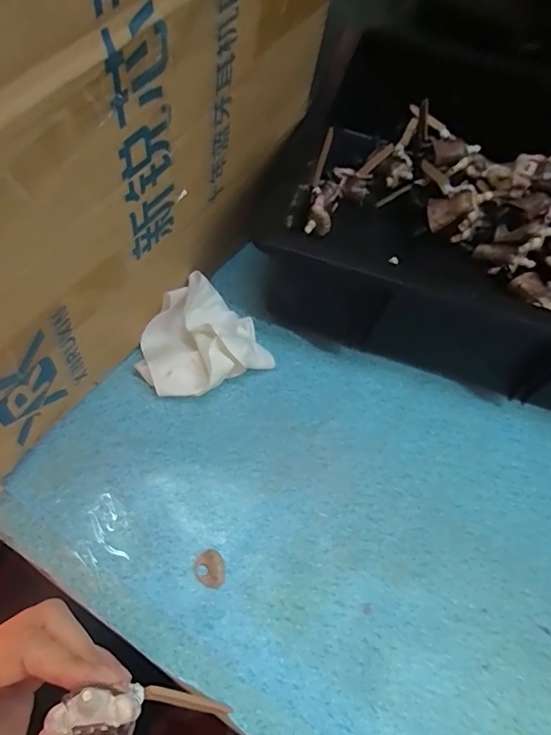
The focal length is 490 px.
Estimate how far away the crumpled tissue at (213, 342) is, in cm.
39.0
